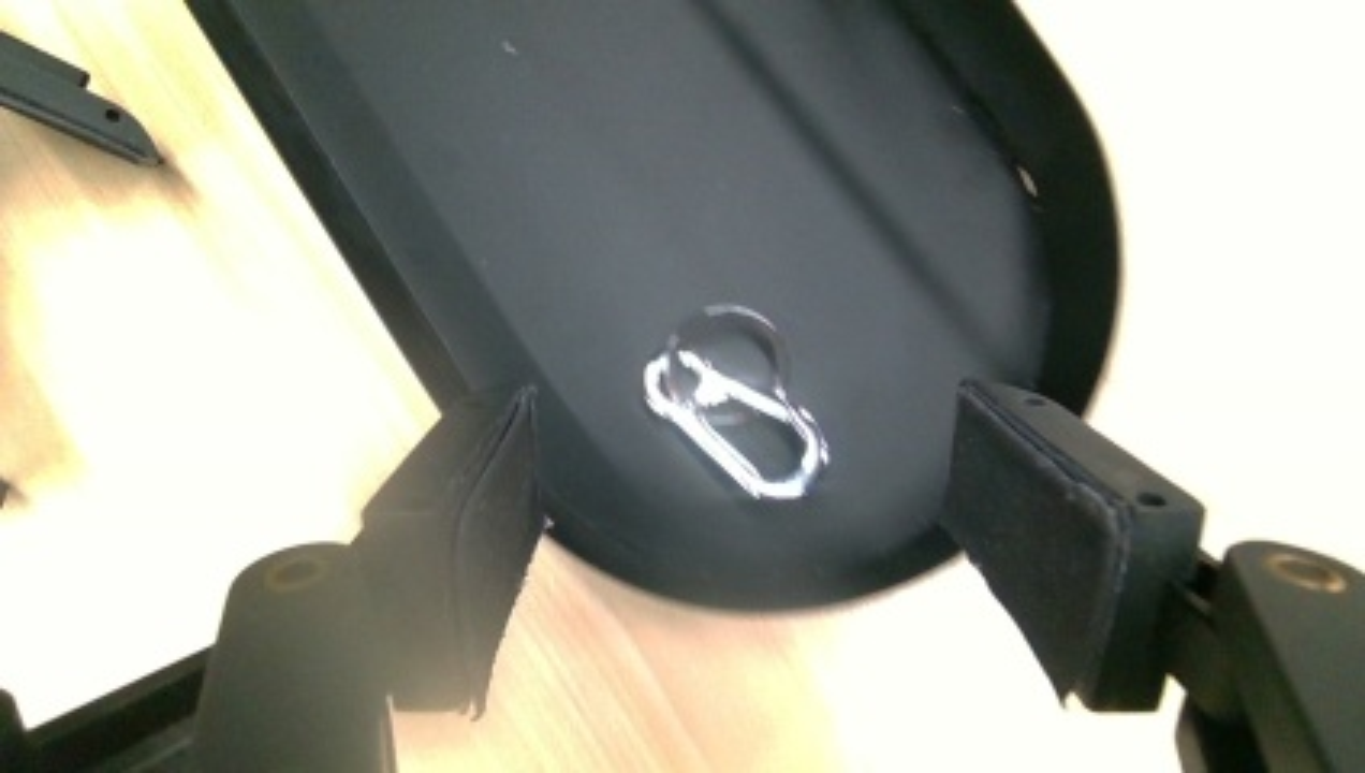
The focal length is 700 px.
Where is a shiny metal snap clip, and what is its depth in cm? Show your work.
Pixel: (700, 394)
Endpoints: (676, 335), (824, 465)
Size in pixels = √((824 − 676)² + (465 − 335)²) = 197 px
Actual size ≈ 4.9 cm
Depth = focal length × actual size ÷ size in pixels = 700 × 4.9 ÷ 197 = 17.4 cm
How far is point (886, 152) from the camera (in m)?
0.181
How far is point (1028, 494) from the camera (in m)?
0.082
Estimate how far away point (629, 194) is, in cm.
18.1
